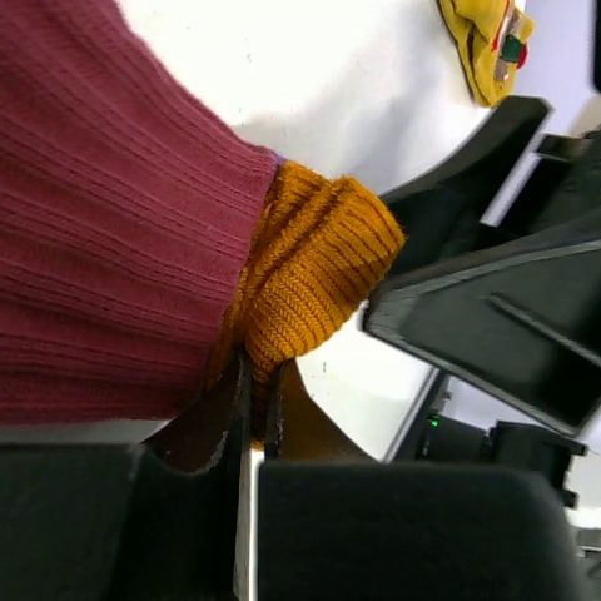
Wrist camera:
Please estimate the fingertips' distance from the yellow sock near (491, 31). 29.5 centimeters
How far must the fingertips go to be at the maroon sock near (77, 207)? 7.7 centimeters
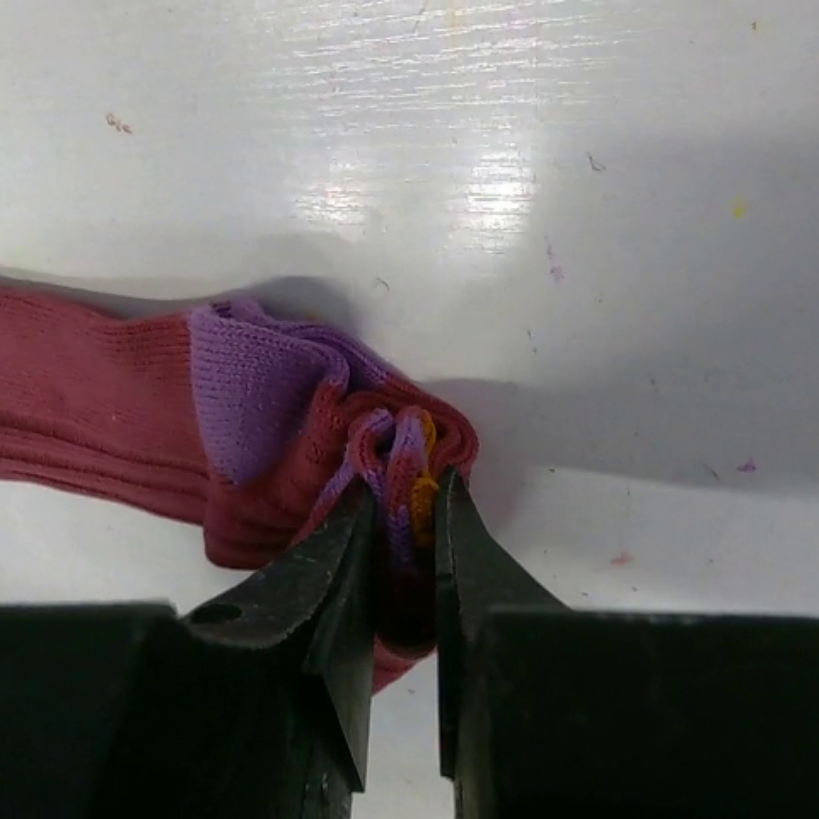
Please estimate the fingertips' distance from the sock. 4.5 centimeters
